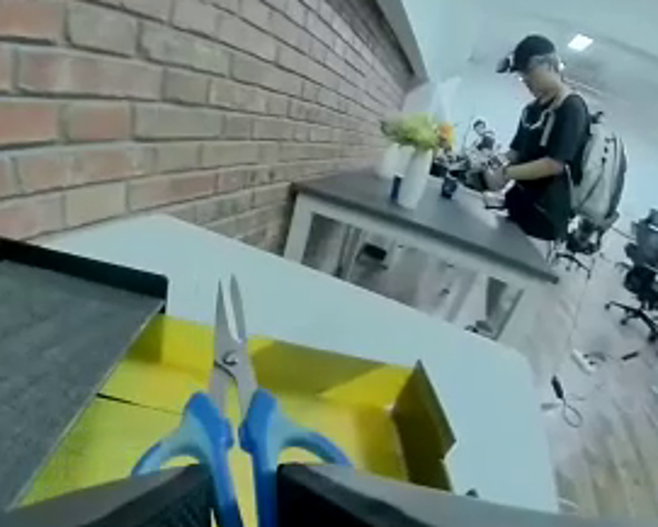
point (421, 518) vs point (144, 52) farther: point (144, 52)
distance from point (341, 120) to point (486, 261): 752mm
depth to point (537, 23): 2498mm
